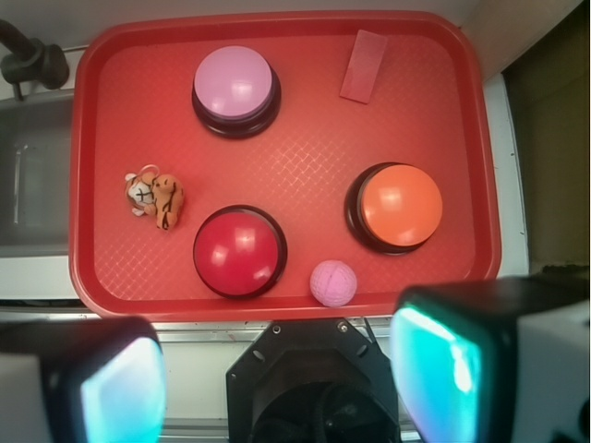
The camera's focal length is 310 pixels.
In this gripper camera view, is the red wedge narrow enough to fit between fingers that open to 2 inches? yes
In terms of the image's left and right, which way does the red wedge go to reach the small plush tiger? left
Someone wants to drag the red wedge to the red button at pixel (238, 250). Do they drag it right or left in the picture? left
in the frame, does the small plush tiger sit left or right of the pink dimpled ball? left
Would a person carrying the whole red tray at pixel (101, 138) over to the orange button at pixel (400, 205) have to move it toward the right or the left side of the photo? right
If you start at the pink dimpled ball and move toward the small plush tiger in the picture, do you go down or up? up
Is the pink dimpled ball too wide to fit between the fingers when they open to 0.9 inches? yes
